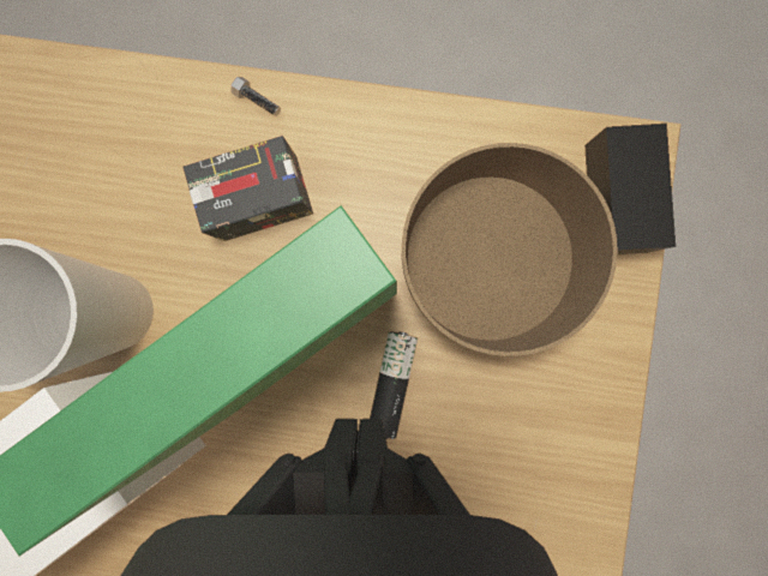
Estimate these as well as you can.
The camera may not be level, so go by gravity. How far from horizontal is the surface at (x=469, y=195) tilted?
~0 deg

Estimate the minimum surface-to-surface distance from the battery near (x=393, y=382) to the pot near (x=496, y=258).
~1.5 cm

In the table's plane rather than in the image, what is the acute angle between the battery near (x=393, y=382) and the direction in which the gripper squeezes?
~78 deg

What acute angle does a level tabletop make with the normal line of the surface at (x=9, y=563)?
~90 deg

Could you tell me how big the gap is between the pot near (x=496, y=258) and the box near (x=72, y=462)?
~0.7 cm

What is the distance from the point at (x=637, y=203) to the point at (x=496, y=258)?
~9.4 cm

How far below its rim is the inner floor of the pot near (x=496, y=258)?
~5.8 cm

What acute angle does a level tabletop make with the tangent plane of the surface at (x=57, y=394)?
~89 deg

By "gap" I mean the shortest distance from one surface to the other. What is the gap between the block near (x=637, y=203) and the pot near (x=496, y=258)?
~1.2 cm

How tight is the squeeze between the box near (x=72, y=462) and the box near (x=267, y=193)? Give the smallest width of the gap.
~5.2 cm

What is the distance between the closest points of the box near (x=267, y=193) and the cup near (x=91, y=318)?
~6.1 cm

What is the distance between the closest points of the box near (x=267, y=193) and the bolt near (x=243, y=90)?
~3.0 cm

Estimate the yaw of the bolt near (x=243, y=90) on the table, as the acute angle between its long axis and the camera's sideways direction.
~33 deg

